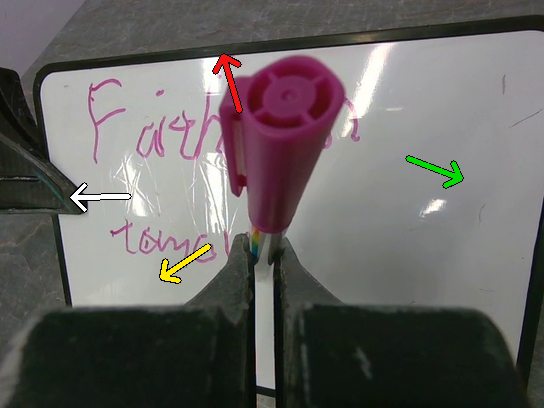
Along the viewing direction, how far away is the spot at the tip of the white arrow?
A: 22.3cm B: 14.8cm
A
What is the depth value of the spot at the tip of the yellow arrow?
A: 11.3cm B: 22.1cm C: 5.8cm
B
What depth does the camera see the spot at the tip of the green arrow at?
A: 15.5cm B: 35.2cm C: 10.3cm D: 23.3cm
A
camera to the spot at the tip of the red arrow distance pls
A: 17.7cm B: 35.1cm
A
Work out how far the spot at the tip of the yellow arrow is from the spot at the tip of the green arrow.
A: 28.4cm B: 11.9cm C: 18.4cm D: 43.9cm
C
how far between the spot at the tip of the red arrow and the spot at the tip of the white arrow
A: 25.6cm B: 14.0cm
B
